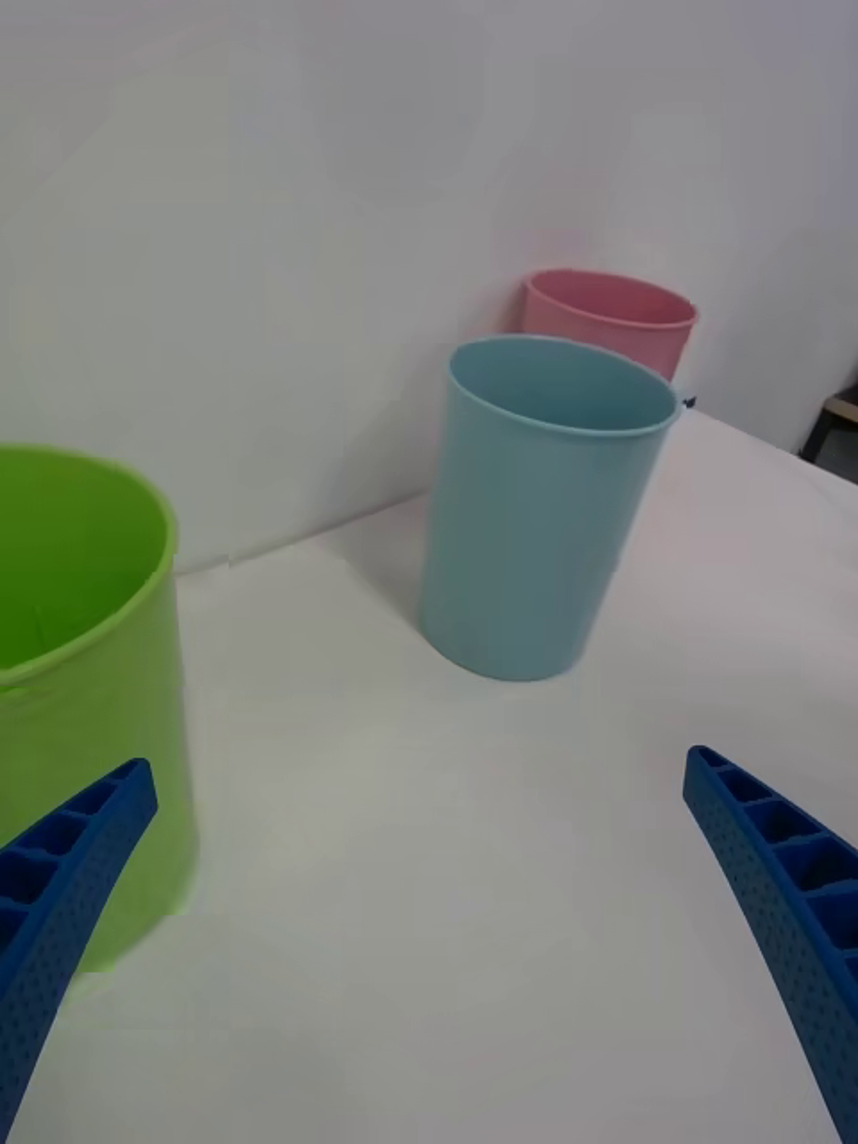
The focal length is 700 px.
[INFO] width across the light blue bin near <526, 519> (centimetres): 14.5
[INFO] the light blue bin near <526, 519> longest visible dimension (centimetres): 26.8
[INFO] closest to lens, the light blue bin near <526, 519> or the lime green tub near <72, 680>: lime green tub
